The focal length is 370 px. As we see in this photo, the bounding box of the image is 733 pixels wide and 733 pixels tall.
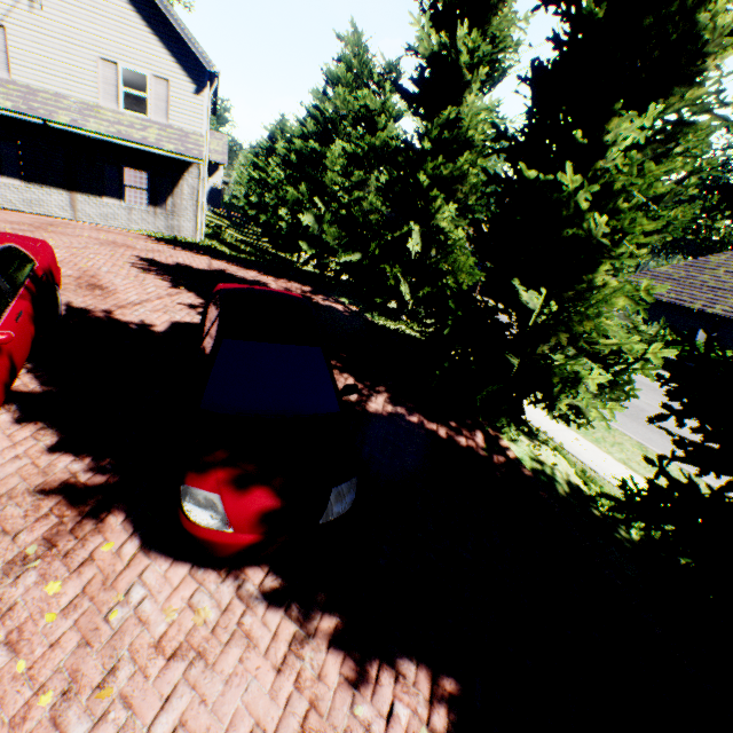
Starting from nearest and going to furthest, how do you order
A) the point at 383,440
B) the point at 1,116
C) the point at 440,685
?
1. the point at 440,685
2. the point at 383,440
3. the point at 1,116

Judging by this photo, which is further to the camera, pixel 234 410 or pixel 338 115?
pixel 338 115

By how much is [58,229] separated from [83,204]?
3.69 m

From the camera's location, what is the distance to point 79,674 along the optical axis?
9.04ft

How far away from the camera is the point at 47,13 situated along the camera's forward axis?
42.3ft

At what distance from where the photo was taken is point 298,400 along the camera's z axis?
4.36m

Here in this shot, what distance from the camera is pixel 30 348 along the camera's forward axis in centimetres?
492

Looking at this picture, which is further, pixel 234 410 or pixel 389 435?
pixel 389 435

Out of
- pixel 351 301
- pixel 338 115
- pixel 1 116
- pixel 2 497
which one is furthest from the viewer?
pixel 338 115

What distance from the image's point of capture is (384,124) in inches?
596

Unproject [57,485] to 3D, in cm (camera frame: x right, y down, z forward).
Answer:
(-328, 126, 390)

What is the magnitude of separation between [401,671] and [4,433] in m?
4.98

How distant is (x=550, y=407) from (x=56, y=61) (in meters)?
20.1

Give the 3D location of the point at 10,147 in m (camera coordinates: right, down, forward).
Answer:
(-13.51, -8.33, 13.92)

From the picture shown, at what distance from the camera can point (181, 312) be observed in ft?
25.6

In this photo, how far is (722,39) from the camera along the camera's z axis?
5457 mm

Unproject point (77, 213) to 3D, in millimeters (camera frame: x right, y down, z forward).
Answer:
(-12181, -6440, 15438)

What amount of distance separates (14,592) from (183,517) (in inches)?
54.8

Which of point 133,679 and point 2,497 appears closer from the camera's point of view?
point 133,679

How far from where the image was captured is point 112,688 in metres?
2.73

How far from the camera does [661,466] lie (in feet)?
14.4

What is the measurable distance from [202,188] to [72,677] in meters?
18.2

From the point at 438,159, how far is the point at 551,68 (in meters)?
4.68
